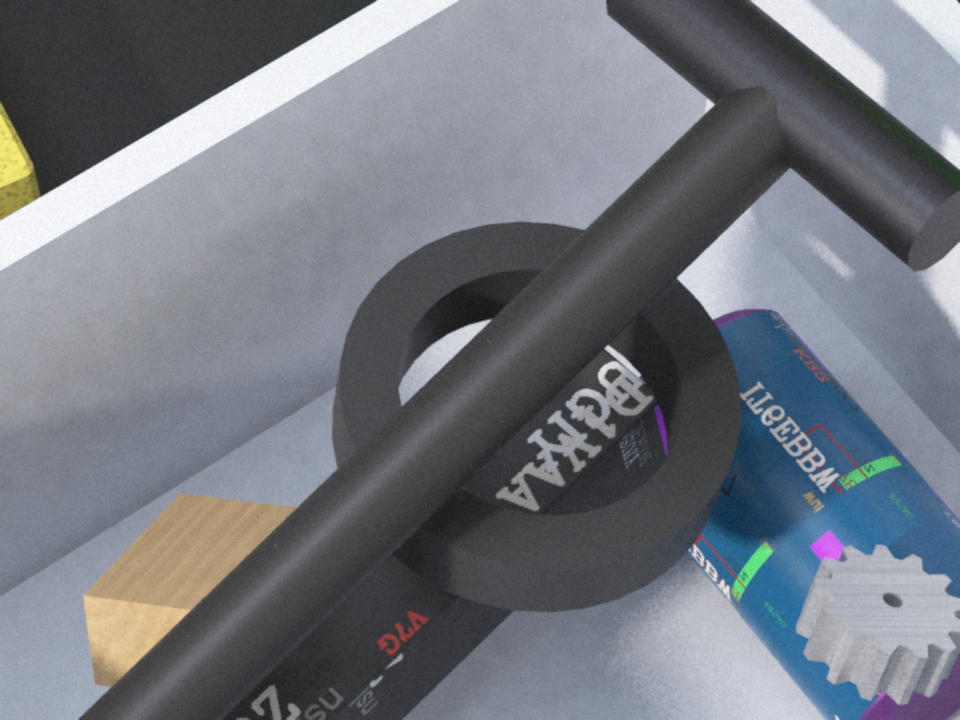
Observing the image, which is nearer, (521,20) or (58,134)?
(521,20)

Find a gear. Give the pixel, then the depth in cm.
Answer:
(881, 624), 79.0 cm

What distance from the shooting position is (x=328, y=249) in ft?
2.82

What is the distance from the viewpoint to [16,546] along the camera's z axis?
0.88m

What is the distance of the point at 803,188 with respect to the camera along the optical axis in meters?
0.91

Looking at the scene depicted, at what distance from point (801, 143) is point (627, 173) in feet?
0.65

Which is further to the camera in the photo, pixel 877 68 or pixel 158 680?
pixel 877 68

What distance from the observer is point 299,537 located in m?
0.74

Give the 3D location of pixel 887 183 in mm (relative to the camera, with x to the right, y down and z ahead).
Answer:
(100, -43, 737)

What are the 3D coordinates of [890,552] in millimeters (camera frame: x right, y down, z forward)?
(114, 53, 832)

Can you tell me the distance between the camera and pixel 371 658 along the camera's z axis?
31.77 inches

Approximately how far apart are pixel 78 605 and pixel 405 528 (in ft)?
0.60

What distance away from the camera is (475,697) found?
88.2cm

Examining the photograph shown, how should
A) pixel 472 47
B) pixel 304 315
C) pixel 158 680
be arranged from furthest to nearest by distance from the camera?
pixel 304 315 → pixel 472 47 → pixel 158 680

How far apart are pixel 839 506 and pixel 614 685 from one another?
0.09m

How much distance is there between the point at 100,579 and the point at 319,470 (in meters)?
0.15

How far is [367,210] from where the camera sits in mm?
855

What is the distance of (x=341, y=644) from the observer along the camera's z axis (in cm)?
81.0
